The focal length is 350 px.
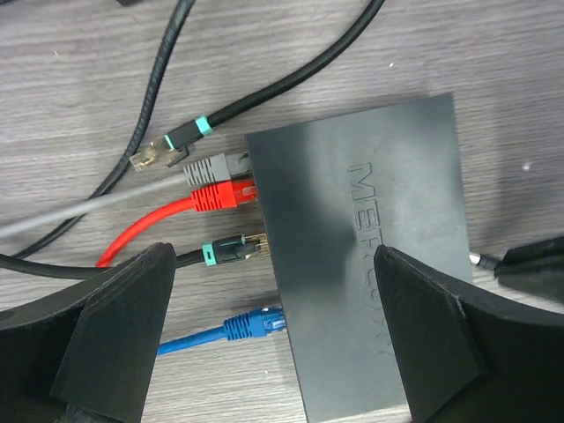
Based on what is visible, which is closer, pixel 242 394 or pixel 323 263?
pixel 323 263

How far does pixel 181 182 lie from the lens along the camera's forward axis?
0.184 metres

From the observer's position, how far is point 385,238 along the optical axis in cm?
17.0

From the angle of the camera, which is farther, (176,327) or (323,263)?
(176,327)

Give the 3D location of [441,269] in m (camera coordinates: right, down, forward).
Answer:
(0.081, 0.028, 0.174)

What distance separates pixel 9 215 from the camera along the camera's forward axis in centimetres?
18.3

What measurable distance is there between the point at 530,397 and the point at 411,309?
0.048 meters

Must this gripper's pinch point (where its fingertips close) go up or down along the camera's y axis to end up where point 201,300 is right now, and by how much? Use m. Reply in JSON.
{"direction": "down", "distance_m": 0.031}

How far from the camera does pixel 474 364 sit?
0.076 m

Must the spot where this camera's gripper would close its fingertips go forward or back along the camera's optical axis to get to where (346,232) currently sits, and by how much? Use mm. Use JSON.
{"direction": "forward", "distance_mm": 19}

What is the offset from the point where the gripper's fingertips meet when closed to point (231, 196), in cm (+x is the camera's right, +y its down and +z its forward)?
(-2.2, -2.6, 2.2)

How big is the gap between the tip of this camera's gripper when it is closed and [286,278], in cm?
2.6

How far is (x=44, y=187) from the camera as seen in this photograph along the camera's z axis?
18.1 centimetres

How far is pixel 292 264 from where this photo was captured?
16.9 centimetres

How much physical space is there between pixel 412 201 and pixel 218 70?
0.383 ft

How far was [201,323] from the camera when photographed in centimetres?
19.9

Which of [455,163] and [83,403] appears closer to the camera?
[83,403]

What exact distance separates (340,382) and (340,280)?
5.7 cm

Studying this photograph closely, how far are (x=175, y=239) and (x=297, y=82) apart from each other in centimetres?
10.5

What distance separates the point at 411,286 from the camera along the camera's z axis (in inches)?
4.36

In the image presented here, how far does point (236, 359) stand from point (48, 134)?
0.160 m

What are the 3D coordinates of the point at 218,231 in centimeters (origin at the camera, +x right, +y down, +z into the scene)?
(-3.5, 1.0, 19.0)

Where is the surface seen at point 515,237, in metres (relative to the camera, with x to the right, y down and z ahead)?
(0.136, 0.014, 0.199)

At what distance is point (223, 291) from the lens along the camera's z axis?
196 millimetres

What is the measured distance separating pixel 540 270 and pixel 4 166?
271mm

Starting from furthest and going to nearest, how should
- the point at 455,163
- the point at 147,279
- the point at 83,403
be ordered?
the point at 455,163 > the point at 147,279 > the point at 83,403

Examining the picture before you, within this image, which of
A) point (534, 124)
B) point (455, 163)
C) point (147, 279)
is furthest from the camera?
point (534, 124)
